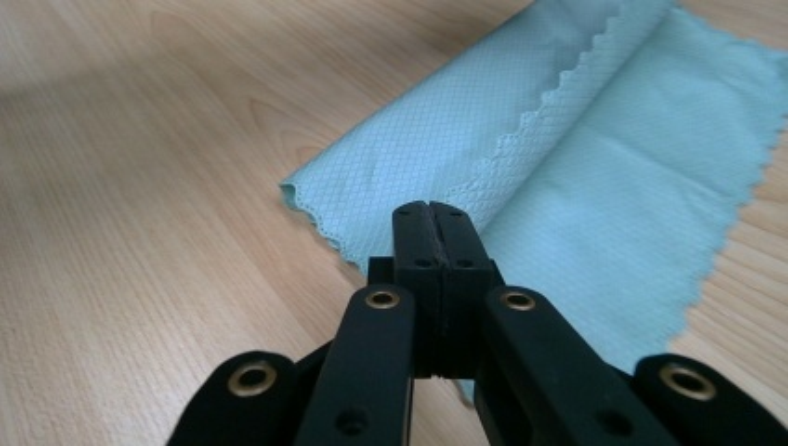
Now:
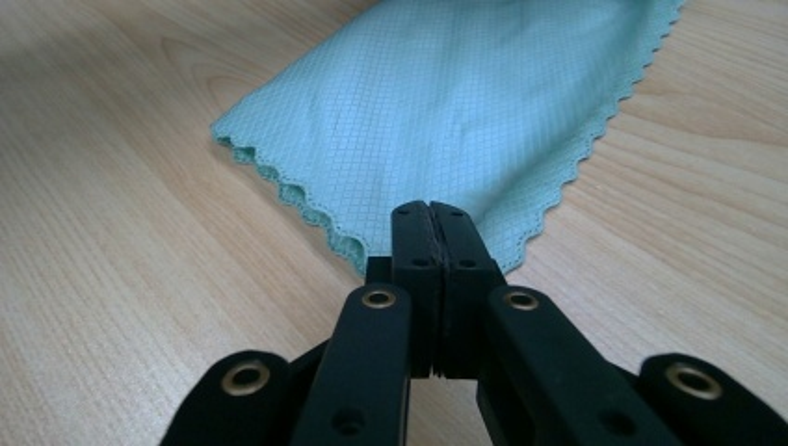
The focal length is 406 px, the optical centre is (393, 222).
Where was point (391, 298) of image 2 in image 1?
on the gripper
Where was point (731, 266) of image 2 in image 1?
out of view
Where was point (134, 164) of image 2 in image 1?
[227, 243]
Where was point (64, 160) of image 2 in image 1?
[157, 232]
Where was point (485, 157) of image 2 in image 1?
[596, 265]
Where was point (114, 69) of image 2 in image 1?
[204, 132]
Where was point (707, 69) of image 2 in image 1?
out of view
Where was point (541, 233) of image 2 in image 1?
hidden
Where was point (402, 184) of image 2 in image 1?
hidden
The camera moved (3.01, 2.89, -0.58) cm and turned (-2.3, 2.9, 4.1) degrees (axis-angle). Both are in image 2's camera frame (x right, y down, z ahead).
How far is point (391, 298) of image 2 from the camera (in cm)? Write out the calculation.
Match in image 1: it moves with the camera, so can't triangulate
Depth by eye: about 7.2 cm
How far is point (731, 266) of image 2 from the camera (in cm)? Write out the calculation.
Match in image 1: out of view, so can't triangulate
Depth by eye: about 12.3 cm
